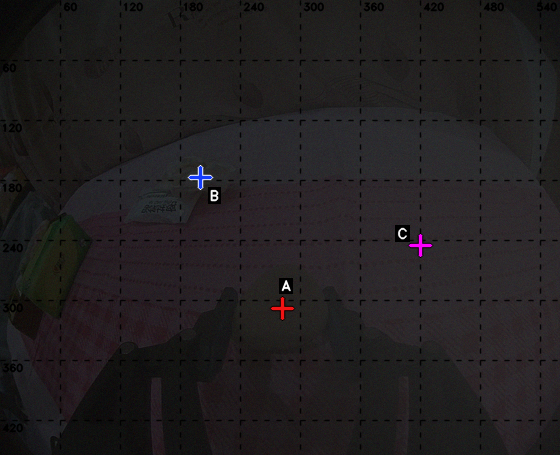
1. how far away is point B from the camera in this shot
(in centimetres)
18.3
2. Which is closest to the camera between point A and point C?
point A
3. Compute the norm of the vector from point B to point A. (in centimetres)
14.1
